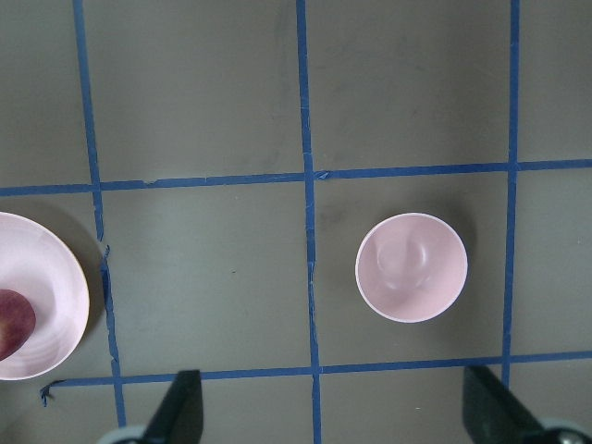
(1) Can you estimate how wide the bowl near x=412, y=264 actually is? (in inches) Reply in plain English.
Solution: I'd estimate 4.7 in.
